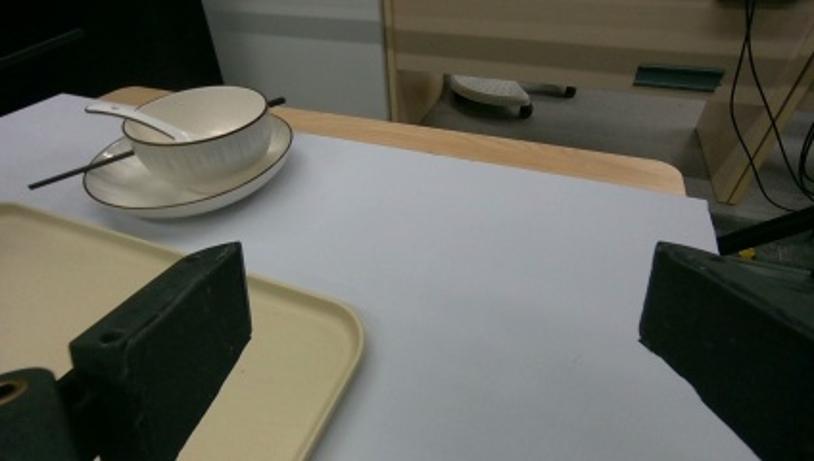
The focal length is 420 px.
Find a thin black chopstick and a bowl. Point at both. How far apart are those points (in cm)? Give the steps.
Thin black chopstick: pixel (95, 166), depth: about 36.7 cm
Bowl: pixel (219, 112), depth: about 38.9 cm
Gap across the image: about 11.5 cm
Depth gap = 38.9 - 36.7 = 2.2 cm
Distance = sqrt(gap across the image^2 + depth gap^2) = sqrt(11.5^2 + 2.2^2) = 11.7 cm
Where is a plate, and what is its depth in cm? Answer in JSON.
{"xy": [123, 187], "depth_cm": 37.5}
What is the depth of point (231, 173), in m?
0.339
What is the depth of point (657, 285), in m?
0.084
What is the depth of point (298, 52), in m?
1.518
